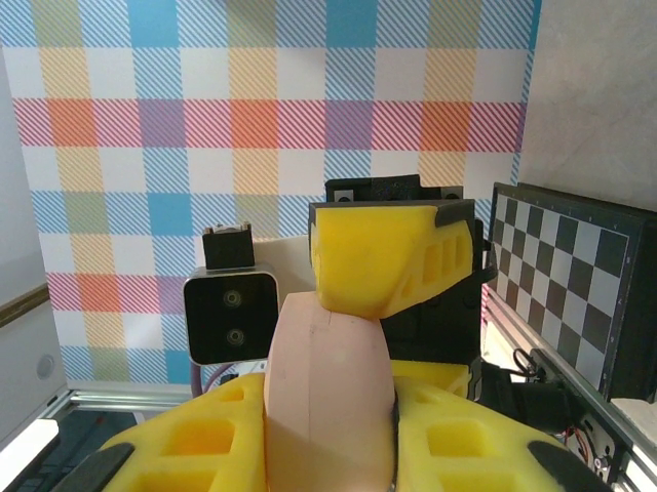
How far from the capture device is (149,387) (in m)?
0.921

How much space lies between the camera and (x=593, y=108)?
48.2 centimetres

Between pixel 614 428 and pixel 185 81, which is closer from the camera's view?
pixel 614 428

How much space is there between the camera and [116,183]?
0.791m

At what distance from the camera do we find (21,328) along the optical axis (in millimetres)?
2142

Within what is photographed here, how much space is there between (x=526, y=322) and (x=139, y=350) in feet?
2.560

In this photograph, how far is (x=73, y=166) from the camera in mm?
786

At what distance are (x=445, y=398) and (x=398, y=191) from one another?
10.5 centimetres

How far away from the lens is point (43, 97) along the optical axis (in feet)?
2.468

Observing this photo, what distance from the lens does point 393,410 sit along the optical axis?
0.243 ft

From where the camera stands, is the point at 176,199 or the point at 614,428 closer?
the point at 614,428

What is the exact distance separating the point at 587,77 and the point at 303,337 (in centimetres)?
57.5

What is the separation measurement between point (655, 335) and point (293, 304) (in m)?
0.419

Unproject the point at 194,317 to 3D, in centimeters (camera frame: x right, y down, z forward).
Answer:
(-5.6, 3.1, 17.6)

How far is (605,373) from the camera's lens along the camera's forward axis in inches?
15.46

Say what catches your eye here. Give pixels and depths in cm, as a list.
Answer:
- case (329, 395): 7.4 cm

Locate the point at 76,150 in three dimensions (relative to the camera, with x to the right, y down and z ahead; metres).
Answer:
(-0.480, -0.189, 0.777)

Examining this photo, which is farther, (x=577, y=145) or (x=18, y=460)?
(x=18, y=460)
